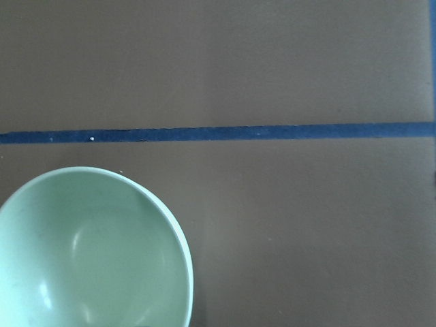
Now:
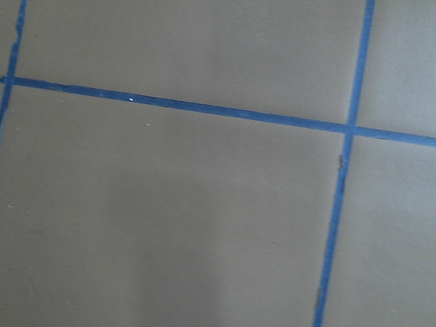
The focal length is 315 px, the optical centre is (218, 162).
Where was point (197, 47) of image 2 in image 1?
[176, 44]
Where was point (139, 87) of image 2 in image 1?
[101, 119]
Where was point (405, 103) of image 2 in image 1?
out of view
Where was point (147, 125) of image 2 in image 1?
[120, 172]
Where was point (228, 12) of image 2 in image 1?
out of view
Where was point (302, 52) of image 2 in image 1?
[339, 19]
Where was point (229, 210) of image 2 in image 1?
[263, 288]
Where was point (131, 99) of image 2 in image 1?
[92, 139]
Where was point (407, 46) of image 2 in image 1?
out of view
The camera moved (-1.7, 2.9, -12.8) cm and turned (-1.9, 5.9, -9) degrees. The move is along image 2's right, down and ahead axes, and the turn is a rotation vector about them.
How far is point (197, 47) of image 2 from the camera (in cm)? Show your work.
Match in image 1: (176, 44)
Lens distortion: small
Corrected for the turn = (176, 44) rotated by (1.9, -5.9, 9) degrees = (162, 22)
Shift in x = 162 - 197 = -35 px
Pixels from centre = 162 - 218 = -56 px
Depth = (focal length × move right - pixels from centre × move ahead) / shift = (315 × (-1.7) - (-56) × (-12.8)) / (-35) = (-535.5 - 716.8) / (-35) = -1252.3 / (-35) = 35.8 cm
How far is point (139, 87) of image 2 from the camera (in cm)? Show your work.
Match in image 1: (101, 119)
Lens distortion: small
Corrected for the turn = (101, 119) rotated by (1.9, -5.9, 9) degrees = (71, 85)
Shift in x = 71 - 139 = -68 px
Pixels from centre = 71 - 218 = -147 px
Depth = (focal length × move right - pixels from centre × move ahead) / shift = (315 × (-1.7) - (-147) × (-12.8)) / (-68) = (-535.5 - 1881.6) / (-68) = -2417.1 / (-68) = 35.5 cm
